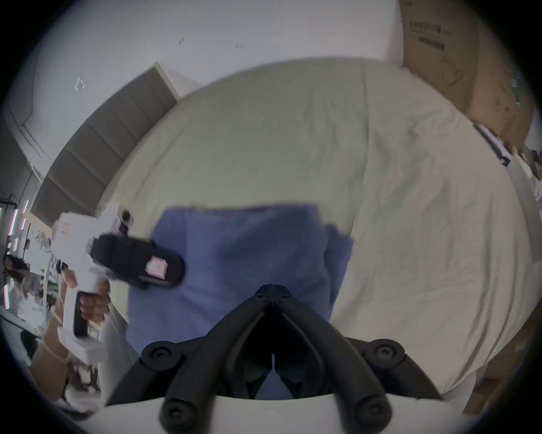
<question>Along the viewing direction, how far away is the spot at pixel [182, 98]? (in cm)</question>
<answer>The camera is 86.6 centimetres from the spot at pixel [182, 98].</answer>
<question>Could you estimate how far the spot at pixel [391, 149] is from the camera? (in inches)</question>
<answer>Its depth is about 7.3 inches.</answer>
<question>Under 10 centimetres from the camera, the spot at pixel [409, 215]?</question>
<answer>no</answer>
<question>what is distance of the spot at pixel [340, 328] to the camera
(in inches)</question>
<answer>Estimated at 4.6 inches.</answer>
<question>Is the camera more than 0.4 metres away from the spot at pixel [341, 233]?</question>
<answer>no</answer>
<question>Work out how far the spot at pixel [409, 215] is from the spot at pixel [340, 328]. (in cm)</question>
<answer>Around 14.3 centimetres, point to point.</answer>
